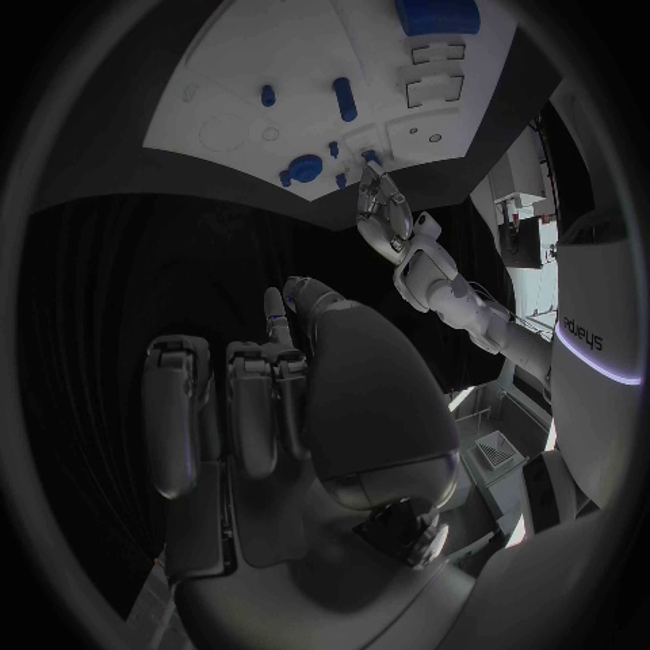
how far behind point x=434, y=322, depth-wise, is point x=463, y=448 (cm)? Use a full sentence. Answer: Relative to the camera, point x=463, y=448 is deeper than point x=434, y=322 by 95.0 centimeters.
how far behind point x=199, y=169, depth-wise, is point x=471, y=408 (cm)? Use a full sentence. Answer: Relative to the camera, point x=471, y=408 is deeper than point x=199, y=169 by 198.5 centimeters.
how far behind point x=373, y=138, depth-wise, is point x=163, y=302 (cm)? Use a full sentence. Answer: Relative to the camera, point x=163, y=302 is deeper than point x=373, y=138 by 28.4 centimeters.
